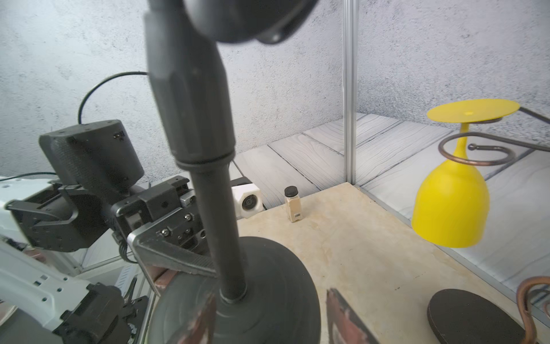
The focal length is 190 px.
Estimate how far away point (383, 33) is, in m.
0.490
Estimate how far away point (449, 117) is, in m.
0.221
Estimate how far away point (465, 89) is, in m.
0.369
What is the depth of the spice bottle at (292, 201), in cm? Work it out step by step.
True size ≈ 11.1 cm
Edges: (289, 186), (296, 220)
Apparent size = sqrt((296 - 289)^2 + (220 - 186)^2) = 35 px
Distance from the camera = focal length * true size / apparent size = 190 * 11.1 / 35 = 60.3 cm
